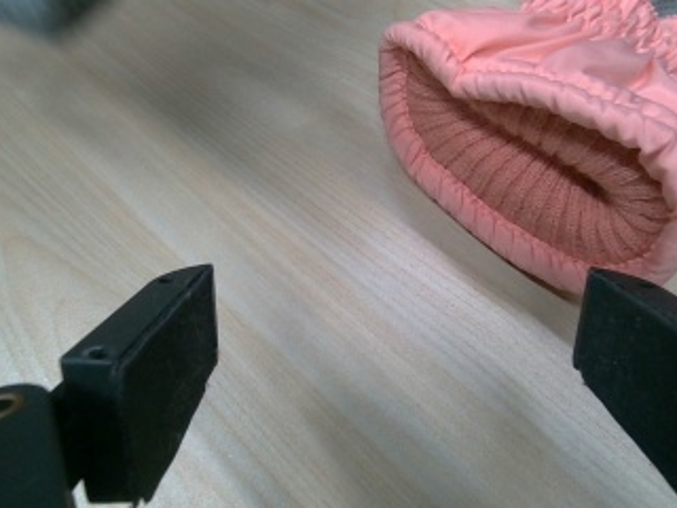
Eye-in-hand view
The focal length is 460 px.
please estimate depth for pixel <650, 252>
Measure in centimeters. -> 10.3 cm
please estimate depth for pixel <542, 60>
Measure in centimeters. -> 10.9 cm
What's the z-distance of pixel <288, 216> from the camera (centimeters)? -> 15.5 cm
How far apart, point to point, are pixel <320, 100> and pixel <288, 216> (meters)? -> 0.054 m
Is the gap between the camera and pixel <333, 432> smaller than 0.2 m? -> yes
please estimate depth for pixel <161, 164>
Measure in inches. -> 6.8 in
